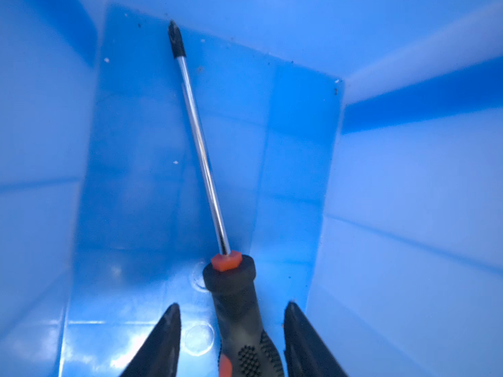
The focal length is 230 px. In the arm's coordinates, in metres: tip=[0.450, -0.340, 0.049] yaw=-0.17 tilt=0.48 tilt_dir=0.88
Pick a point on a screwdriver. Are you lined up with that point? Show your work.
Screwdriver: pixel (252, 375)
Where the gripper would land: (226, 307)
Error right in the image ~ 0.009 m
Error up in the image ~ -0.025 m
Image right, in the arm's axes = (cos(yaw), sin(yaw)) = (cos(-0.17), sin(-0.17)) = (0.986, -0.169)
Image up, in the arm's axes = (-sin(yaw), cos(yaw)) = (0.169, 0.986)
Move = error right * image right + error up * image up = 0.009 * (0.986, -0.169) + (-0.025) * (0.169, 0.986) = (0.005, -0.026) m
Goal = tip + move = (0.450, -0.340) + (0.005, -0.026) = (0.455, -0.366) m
Distance to move = sqrt(0.005**2 + (-0.026)**2) = 0.026 m
Lined up (within 0.02 m)? 0.026 >= 0.02, so no
